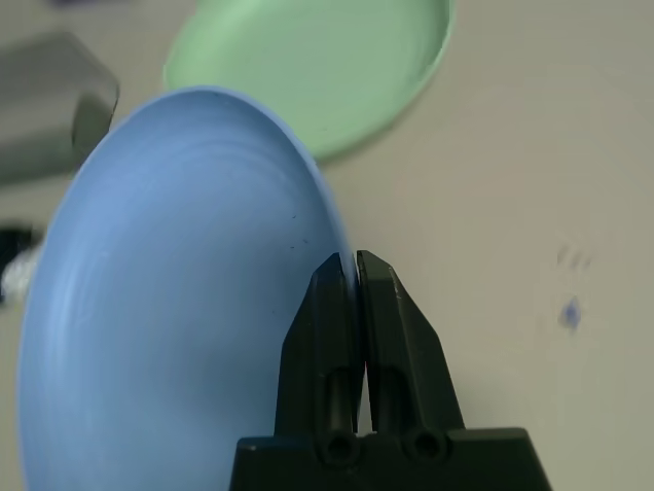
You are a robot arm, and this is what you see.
Would you say the surface at x=534, y=133 sits under 0.09 m away from the camera? (Y/N)
N
What's the additional depth of the surface at x=159, y=24 compared with the surface at x=540, y=308 (m)?
0.171 m
What's the depth of the surface at x=374, y=160 in this frame (m)?
0.225 m
Given 0.2 m, is the surface at x=310, y=65 nearer the camera than that? (Y/N)
N
Which sits in front relative to the camera, the surface at x=356, y=53 or the surface at x=525, y=316?
the surface at x=525, y=316
